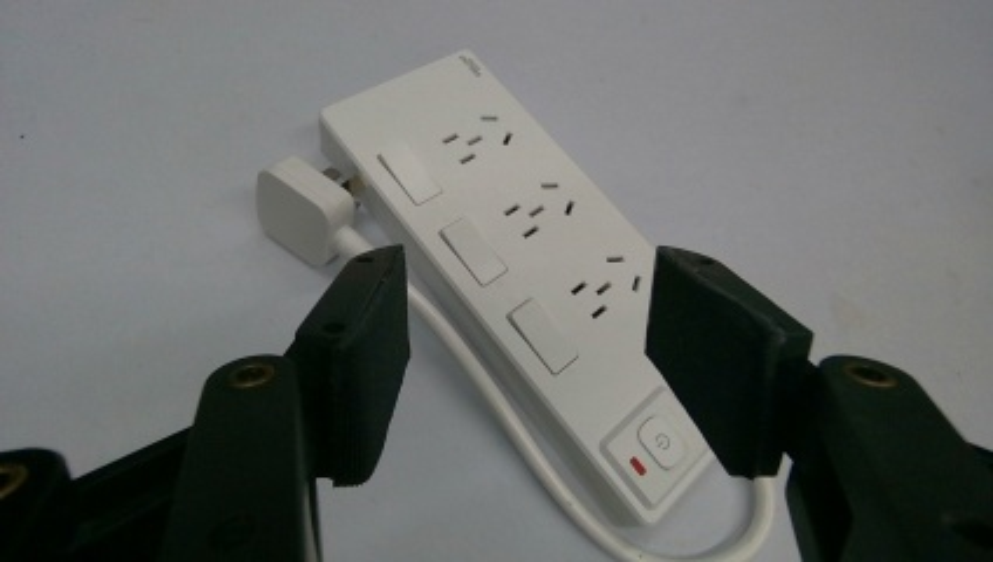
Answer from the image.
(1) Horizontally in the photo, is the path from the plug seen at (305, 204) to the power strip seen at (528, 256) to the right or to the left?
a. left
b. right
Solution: b
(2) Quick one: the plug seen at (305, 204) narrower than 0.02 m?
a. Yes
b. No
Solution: b
